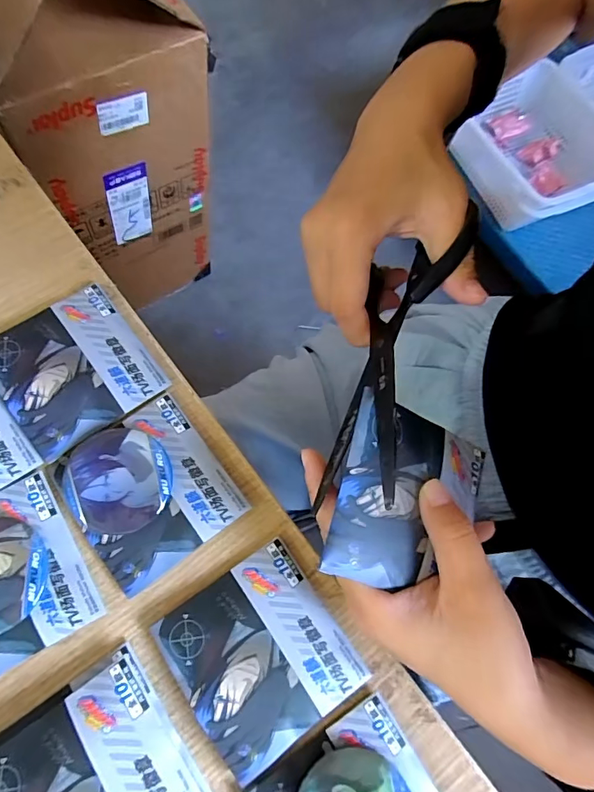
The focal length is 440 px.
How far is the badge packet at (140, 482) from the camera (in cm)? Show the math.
Edge pixels: (100, 431), (189, 554)
Real span ≈ 8.3 cm
Span in pixels = √((189 − 100)² + (554 − 431)²) = 152 px
Distance = focal length × real span ÷ span in pixels = 440 × 8.3 ÷ 152 = 24.0 cm
